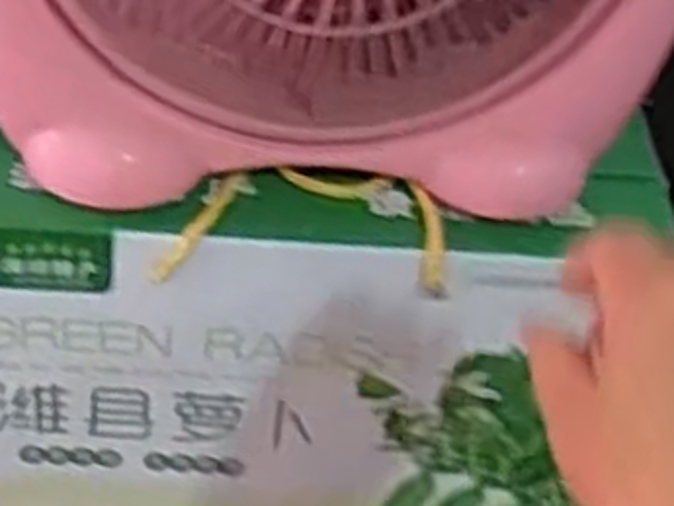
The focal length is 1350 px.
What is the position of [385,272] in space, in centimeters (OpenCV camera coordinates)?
(2.2, 0.9, 61.1)

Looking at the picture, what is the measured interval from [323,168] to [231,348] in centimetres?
9.7

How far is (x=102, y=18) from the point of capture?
570 millimetres

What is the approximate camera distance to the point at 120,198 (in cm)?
60.4

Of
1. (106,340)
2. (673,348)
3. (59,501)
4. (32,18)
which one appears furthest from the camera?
(59,501)

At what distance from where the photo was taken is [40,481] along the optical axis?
27.75 inches

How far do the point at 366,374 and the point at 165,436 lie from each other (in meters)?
0.110

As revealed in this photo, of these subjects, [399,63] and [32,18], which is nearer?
[32,18]

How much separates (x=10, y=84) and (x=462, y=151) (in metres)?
0.202

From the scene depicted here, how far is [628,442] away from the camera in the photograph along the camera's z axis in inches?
14.36

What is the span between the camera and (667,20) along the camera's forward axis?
58.7 centimetres

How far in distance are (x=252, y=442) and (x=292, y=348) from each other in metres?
0.068

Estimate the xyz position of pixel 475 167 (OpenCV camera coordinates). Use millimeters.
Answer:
(64, -40, 618)

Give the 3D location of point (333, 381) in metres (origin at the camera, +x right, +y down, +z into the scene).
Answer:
(-0.002, 0.063, 0.658)

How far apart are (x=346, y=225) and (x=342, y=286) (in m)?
0.029

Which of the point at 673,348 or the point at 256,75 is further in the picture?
the point at 256,75

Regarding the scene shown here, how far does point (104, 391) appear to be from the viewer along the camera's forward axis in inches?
26.07

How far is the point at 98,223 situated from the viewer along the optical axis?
1.976ft

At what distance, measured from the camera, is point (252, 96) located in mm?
607

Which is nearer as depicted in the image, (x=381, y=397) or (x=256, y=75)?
(x=256, y=75)

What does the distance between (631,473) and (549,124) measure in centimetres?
27.6

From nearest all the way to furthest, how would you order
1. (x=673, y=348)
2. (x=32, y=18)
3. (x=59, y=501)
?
1. (x=673, y=348)
2. (x=32, y=18)
3. (x=59, y=501)

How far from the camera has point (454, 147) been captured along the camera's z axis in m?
0.613
